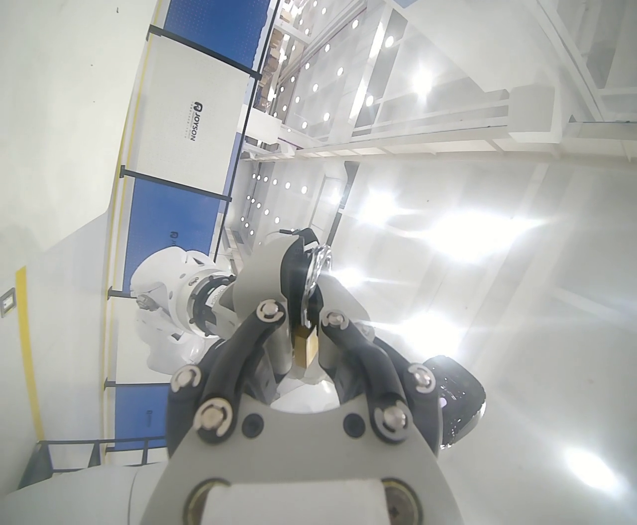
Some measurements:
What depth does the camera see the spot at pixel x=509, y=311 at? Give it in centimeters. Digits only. 404.8
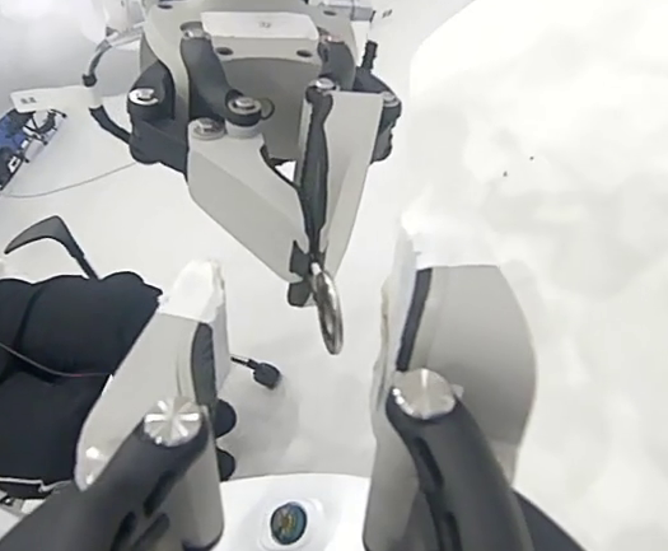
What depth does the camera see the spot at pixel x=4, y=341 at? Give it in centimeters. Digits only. 113.8
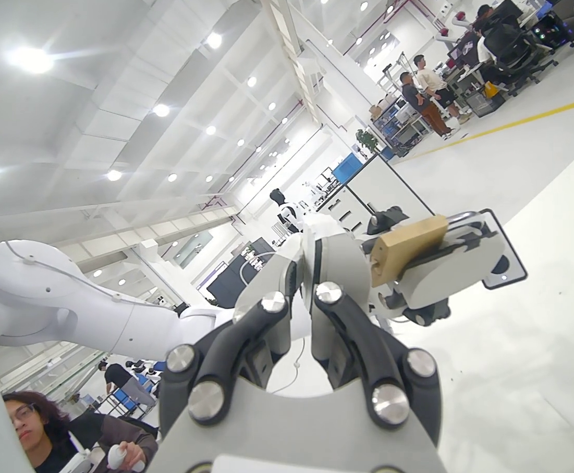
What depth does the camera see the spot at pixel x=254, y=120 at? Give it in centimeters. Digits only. 578.2
